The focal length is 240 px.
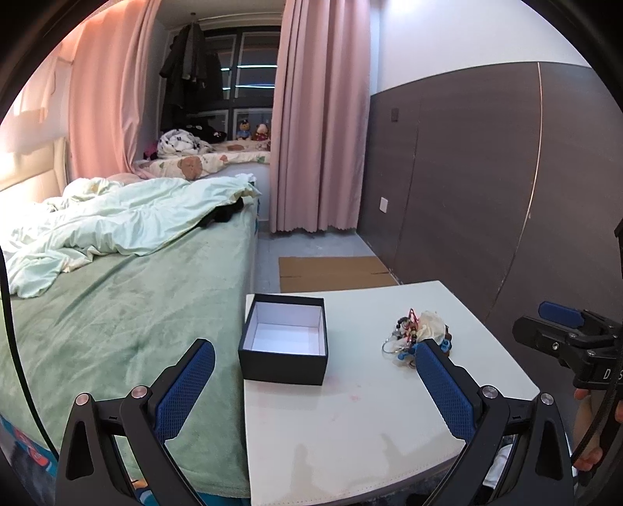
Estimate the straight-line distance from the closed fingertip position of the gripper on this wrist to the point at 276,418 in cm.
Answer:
17.8

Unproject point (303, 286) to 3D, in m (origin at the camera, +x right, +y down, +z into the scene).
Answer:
(-0.053, 0.086, 1.289)

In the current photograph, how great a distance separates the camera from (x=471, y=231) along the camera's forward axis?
78.1 cm

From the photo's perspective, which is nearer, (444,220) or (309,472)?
(309,472)

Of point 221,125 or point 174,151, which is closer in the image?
point 174,151

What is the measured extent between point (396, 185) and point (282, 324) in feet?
4.112

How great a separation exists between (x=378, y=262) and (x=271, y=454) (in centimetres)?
148.7

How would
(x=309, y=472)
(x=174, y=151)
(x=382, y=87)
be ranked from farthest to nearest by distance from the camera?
1. (x=174, y=151)
2. (x=382, y=87)
3. (x=309, y=472)

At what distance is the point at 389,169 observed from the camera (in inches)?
54.51

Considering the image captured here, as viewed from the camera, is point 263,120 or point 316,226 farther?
point 263,120

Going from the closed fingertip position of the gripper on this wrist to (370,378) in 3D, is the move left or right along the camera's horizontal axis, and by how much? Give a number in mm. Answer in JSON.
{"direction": "right", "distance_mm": 78}

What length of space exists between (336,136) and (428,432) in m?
1.740

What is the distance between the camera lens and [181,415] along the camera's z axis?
6.6 cm

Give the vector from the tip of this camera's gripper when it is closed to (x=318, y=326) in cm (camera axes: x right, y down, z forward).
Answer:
(0.8, 5.6, 24.9)

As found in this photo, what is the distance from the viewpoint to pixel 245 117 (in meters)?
2.188

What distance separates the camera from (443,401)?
0.073 meters

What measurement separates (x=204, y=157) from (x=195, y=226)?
1.175m

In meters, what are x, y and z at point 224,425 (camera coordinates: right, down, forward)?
(-0.104, 0.180, 0.223)

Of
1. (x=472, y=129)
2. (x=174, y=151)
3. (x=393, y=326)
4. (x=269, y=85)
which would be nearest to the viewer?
(x=393, y=326)

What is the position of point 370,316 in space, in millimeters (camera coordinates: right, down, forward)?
(102, 82, 417)

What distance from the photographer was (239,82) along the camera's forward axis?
1.950 m

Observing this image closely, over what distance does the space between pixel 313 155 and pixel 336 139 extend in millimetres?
205

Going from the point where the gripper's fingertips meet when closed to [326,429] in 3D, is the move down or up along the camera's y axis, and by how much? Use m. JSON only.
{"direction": "down", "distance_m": 0.146}

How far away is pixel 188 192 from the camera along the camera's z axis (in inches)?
34.34

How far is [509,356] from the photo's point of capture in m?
0.304

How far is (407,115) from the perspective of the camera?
3.576 feet

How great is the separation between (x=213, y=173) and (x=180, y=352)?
5.404 ft
